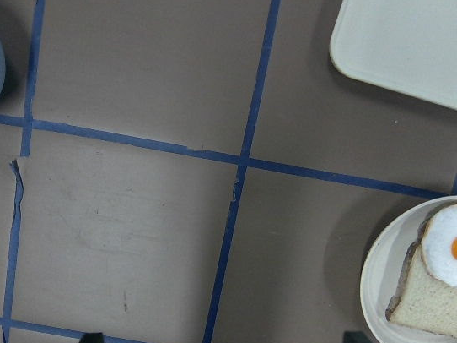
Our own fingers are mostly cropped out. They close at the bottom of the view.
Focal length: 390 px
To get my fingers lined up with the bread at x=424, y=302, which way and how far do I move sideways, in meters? Estimate: 0.251 meters to the right.
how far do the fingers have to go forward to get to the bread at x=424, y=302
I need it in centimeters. Around 27.5 centimeters forward.
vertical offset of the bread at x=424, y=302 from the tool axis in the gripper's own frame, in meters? It's 0.087 meters down.
